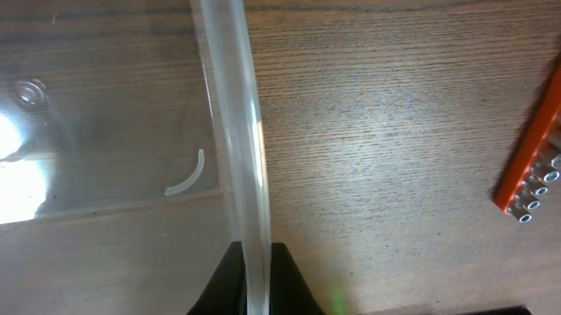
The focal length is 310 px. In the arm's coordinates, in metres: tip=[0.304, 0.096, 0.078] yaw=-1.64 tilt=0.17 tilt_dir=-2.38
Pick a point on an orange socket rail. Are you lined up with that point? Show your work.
Orange socket rail: at (533, 172)
Where the gripper would land: (236, 123)
Gap right in the image ≈ 0.194 m
Gap up in the image ≈ -0.041 m
Image right, in the arm's axes = (cos(yaw), sin(yaw)) = (cos(-1.64), sin(-1.64)) = (-0.069, -0.998)
Image up, in the arm's axes = (-sin(yaw), cos(yaw)) = (0.998, -0.069)
Move = gap right × image right + gap up × image up = 0.194 × (-0.069, -0.998) + (-0.041) × (0.998, -0.069) = (-0.054, -0.191) m
Goal = tip + move = (0.304, 0.096) + (-0.054, -0.191) = (0.250, -0.095) m
Length of the move = √((-0.054)² + (-0.191)²) = 0.198 m
Lined up (within 0.02 m)? 0.198 ≥ 0.02, so no
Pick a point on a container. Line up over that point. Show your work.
Container: at (110, 154)
Where the gripper would land: (236, 123)
Gap right in the image ≈ -0.072 m
Gap up in the image ≈ -0.016 m
Image right, in the arm's axes = (cos(yaw), sin(yaw)) = (cos(-1.64), sin(-1.64)) = (-0.069, -0.998)
Image up, in the arm's axes = (-sin(yaw), cos(yaw)) = (0.998, -0.069)
Move = gap right × image right + gap up × image up = -0.072 × (-0.069, -0.998) + (-0.016) × (0.998, -0.069) = (-0.011, 0.073) m
Goal = tip + move = (0.304, 0.096) + (-0.011, 0.073) = (0.293, 0.169) m
Length of the move = √((-0.011)² + 0.073²) = 0.074 m
Lined up to begin with (within 0.02 m)? 0.074 ≥ 0.02, so no
